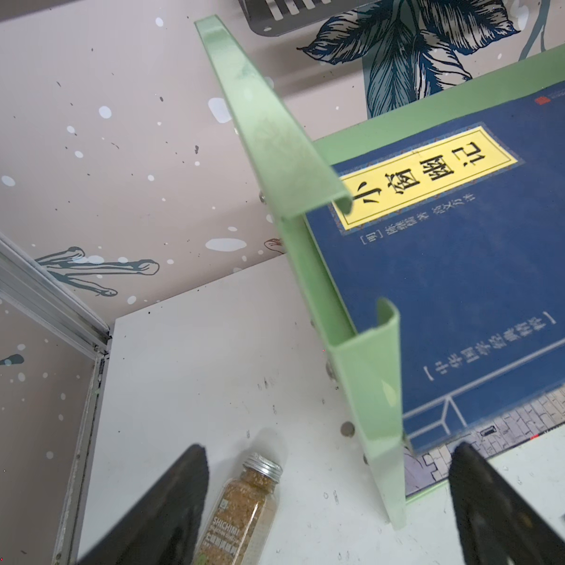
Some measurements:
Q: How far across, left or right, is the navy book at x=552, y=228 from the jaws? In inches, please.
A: 3.8 inches to the right
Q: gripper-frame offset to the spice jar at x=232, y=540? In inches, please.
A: 3.2 inches to the left, 9.3 inches down, 3.7 inches forward
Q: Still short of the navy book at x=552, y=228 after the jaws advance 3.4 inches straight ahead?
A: no
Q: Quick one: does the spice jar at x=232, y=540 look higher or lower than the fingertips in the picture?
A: lower
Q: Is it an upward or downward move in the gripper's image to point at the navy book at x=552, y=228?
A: up
